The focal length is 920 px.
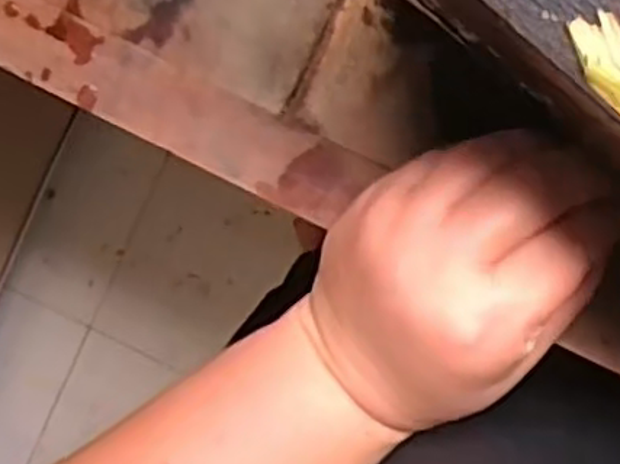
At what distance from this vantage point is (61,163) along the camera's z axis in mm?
1189

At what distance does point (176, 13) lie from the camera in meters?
0.315

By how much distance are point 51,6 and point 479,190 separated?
0.539 feet

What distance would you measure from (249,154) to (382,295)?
0.264ft

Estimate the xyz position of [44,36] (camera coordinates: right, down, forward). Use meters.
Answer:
(-0.093, -0.069, 0.322)

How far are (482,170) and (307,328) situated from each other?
0.268 ft

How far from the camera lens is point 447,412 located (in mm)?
290

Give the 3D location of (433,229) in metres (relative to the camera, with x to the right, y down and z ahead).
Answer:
(0.036, -0.001, 0.264)

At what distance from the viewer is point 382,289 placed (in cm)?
27.0

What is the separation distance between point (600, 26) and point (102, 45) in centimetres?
17.1

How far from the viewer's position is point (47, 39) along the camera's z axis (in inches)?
12.68

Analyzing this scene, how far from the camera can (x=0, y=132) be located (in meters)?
0.971

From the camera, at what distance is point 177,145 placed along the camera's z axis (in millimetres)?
324

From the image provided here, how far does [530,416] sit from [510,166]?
0.351ft

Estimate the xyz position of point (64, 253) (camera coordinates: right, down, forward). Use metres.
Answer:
(-0.314, 0.024, 1.212)

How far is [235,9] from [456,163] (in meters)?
0.097

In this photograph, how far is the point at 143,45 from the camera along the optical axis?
12.49 inches

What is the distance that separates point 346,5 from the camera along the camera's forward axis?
0.307 meters
